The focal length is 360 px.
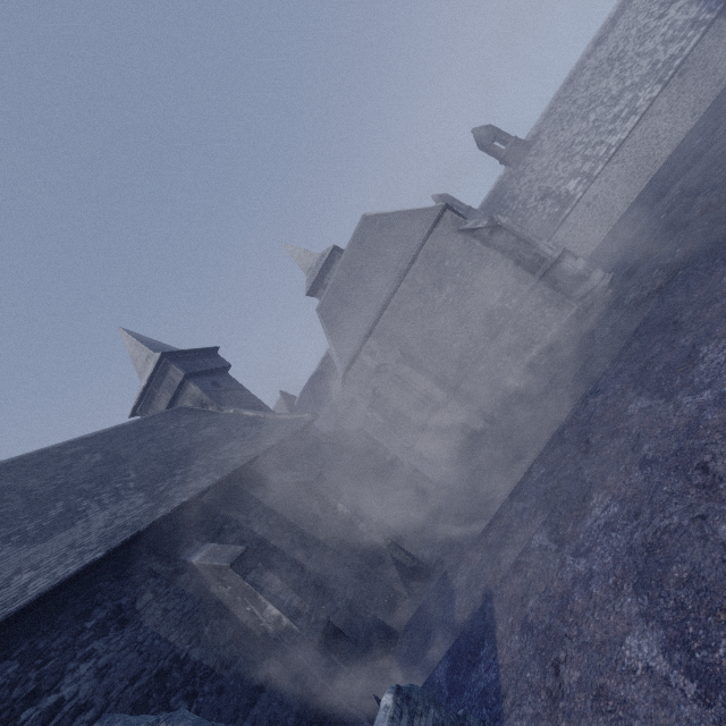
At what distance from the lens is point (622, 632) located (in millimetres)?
4363

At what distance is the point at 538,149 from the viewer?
1126 inches

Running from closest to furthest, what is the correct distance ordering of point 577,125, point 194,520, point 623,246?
point 194,520 < point 623,246 < point 577,125

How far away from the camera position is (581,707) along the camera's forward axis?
420 cm

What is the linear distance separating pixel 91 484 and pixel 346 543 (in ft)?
26.7

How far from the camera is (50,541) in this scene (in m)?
8.41

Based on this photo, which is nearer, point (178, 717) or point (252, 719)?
point (178, 717)

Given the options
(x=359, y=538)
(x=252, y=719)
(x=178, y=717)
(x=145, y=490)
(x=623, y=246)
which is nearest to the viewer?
(x=178, y=717)

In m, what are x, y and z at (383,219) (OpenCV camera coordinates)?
(1.13, -7.75, 19.61)

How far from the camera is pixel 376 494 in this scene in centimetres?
1574

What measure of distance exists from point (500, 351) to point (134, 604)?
15620mm

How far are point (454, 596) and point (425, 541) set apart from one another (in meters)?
5.53

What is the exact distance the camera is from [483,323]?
1705 cm

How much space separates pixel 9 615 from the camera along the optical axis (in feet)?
20.2

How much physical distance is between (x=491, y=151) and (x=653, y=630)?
3434 cm

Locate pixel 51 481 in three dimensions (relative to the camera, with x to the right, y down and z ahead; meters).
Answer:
(-9.47, 3.60, 11.04)

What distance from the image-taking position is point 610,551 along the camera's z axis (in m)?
5.37

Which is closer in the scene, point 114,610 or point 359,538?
point 114,610

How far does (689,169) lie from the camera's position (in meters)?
16.0

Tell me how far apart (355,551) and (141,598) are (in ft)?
21.3

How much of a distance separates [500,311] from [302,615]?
13945mm

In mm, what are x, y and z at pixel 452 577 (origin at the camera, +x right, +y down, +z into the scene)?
(2413, 5825, 9836)

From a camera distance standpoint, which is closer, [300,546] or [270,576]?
[270,576]
